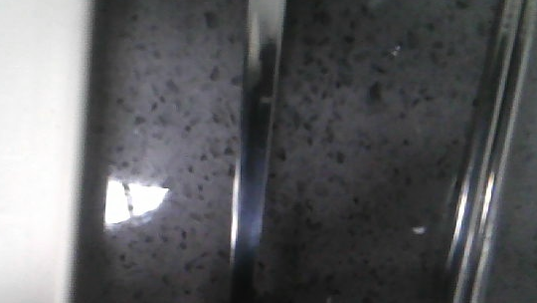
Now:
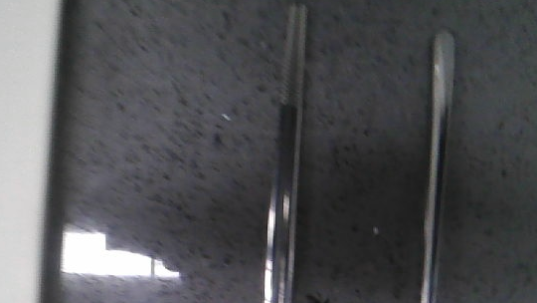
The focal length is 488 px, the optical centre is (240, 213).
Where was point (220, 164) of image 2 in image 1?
[373, 138]
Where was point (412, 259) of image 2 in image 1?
out of view
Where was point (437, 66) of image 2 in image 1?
out of view
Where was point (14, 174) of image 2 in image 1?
[21, 135]
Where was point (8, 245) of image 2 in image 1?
[10, 254]
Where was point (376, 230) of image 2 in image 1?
out of view
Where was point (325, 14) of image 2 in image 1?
out of view
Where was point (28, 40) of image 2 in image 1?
out of view
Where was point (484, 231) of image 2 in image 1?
out of view
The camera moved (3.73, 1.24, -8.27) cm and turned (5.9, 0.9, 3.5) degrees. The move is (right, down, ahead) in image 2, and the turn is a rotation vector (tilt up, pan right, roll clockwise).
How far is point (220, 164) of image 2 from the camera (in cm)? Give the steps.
In image 1: (373, 138)
Lens distortion: small
With the camera's turn undone = (373, 138) rotated by (-5.9, -0.9, -3.5) degrees = (360, 181)
Parallax in x = 360 − 220 = 140 px
Pixels from centre = 360 − 240 = 120 px
Depth = (focal length × move right − pixels from centre × move ahead) / parallax = (488 × 3.73 − 120 × (-8.27)) / 140 = (1820.24 − (-992.4)) / 140 = 2812.64 / 140 = 20.1 cm
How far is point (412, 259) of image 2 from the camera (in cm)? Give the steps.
In image 1: out of view, so can't triangulate
Depth ≈ 21.2 cm
